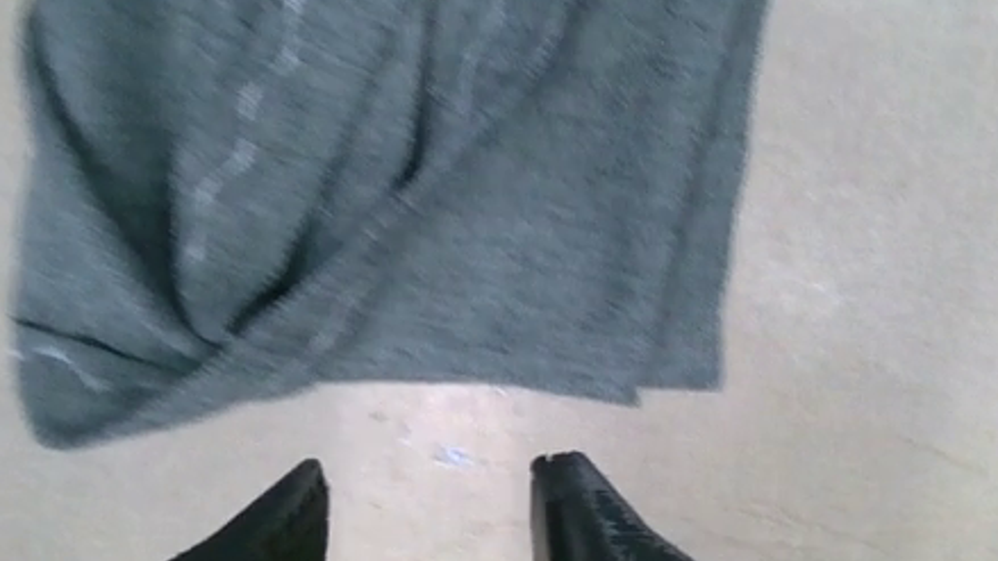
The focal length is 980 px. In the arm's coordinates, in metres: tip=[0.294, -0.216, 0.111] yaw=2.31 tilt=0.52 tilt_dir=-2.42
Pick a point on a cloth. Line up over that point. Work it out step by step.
Cloth: pixel (392, 28)
Spot straight below the gripper: (458, 302)
Error right in the image ~ -0.013 m
Error up in the image ~ 0.063 m
Image right, in the arm's axes = (cos(yaw), sin(yaw)) = (cos(2.31), sin(2.31)) = (-0.674, 0.739)
Image up, in the arm's axes = (-sin(yaw), cos(yaw)) = (-0.739, -0.674)
Move = error right * image right + error up * image up = -0.013 * (-0.674, 0.739) + 0.063 * (-0.739, -0.674) = (-0.038, -0.052) m
New position = tip + move = (0.294, -0.216) + (-0.038, -0.052) = (0.256, -0.268) m
Distance to move = sqrt((-0.038)**2 + (-0.052)**2) = 0.064 m
Lined up already (within 0.02 m)? 0.064 >= 0.02, so no
